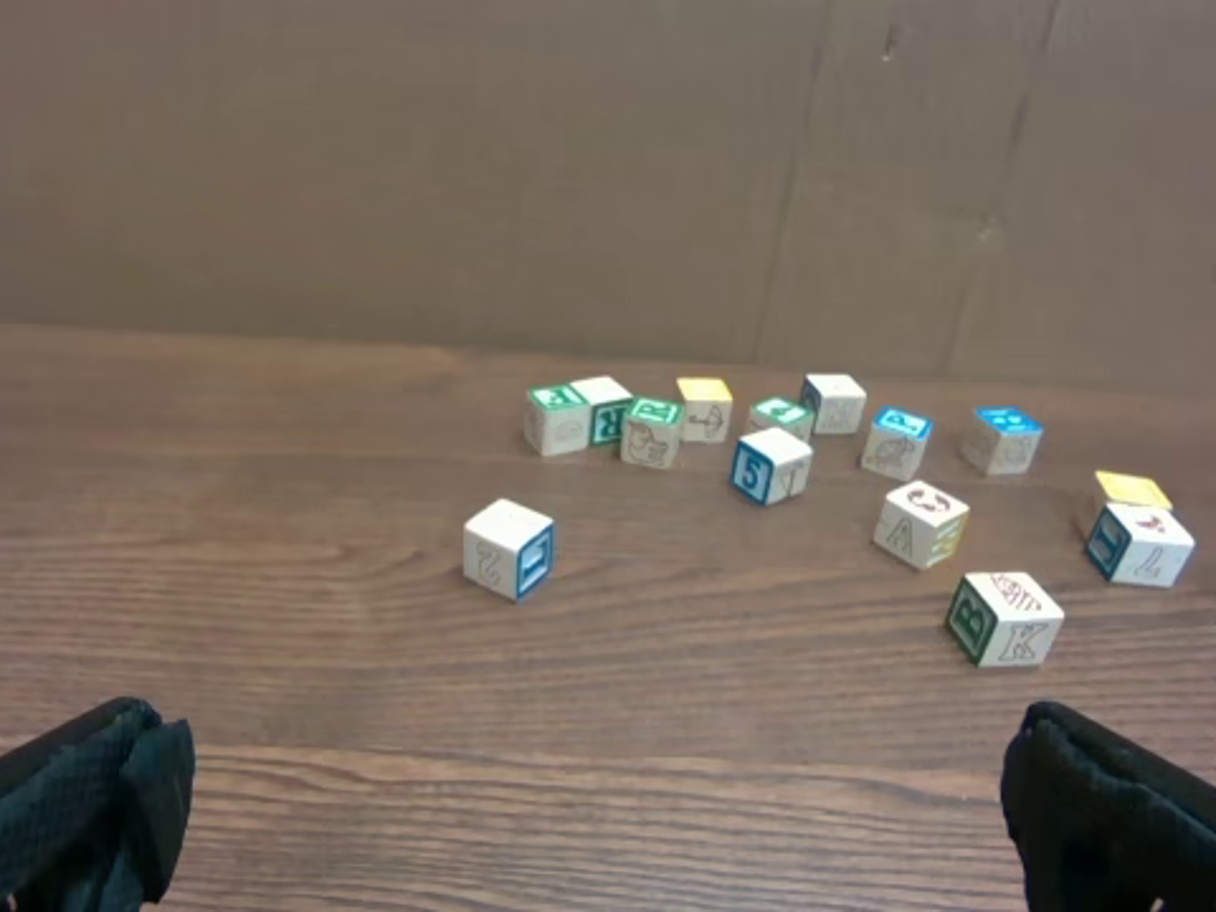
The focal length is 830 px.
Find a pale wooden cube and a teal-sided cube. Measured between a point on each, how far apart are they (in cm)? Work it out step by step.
Pale wooden cube: pixel (1007, 616), depth ≈ 34.2 cm
Teal-sided cube: pixel (606, 396), depth ≈ 48.9 cm
Gap in the image plane ≈ 19.0 cm
Depth gap = 48.9 - 34.2 = 14.7 cm
Straight-line distance = √(gap in the image plane² + depth gap²) = √(19.0² + 14.7²) = 24.0 cm
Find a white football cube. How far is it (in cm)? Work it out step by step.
Pixel: (1141, 545)
Opposite edges: (1135, 584), (1144, 506)
Apparent size = √((1144 - 1135)² + (584 - 506)²) = 79 px
Real size ≈ 4.0 cm
Depth = focal length × real size / apparent size = 830 × 4.0 / 79 = 42.0 cm
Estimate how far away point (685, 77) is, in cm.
53.4
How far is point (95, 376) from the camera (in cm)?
54.3
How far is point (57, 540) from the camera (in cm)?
38.8
